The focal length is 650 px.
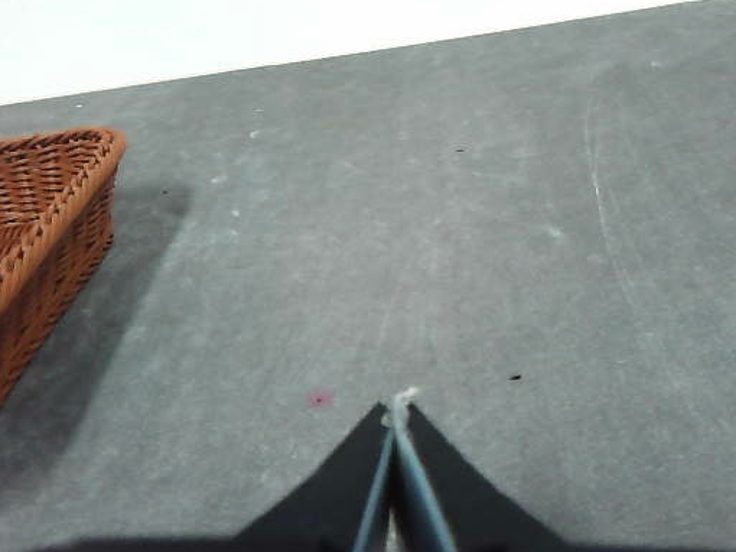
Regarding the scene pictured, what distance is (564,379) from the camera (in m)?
0.280

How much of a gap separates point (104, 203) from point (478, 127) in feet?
0.907

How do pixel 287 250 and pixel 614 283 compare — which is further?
pixel 287 250

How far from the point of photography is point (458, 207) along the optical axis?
41.5cm

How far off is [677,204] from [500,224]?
104 millimetres

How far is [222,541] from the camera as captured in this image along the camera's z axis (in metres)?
0.058

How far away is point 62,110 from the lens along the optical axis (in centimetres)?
69.6

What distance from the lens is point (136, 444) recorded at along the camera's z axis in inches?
11.41

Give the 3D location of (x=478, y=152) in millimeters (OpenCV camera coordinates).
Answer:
(81, -90, 474)

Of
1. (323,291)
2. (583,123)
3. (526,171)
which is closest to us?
(323,291)

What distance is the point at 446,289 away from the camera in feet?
1.137

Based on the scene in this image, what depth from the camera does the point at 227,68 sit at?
72.6 centimetres

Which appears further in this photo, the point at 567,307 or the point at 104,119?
the point at 104,119

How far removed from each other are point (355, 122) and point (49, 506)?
38.3cm

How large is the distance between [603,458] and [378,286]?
15.5 cm

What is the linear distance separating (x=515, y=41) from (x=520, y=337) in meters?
0.459

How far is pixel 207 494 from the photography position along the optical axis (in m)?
0.261

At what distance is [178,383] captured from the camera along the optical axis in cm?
31.8

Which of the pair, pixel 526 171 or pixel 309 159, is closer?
pixel 526 171

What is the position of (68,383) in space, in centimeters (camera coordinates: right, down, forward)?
(-14.8, 5.3, 33.1)

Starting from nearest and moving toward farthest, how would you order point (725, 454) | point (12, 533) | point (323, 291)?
point (725, 454)
point (12, 533)
point (323, 291)

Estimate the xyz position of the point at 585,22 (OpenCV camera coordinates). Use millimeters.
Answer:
(230, -268, 685)

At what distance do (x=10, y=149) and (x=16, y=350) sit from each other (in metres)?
0.180
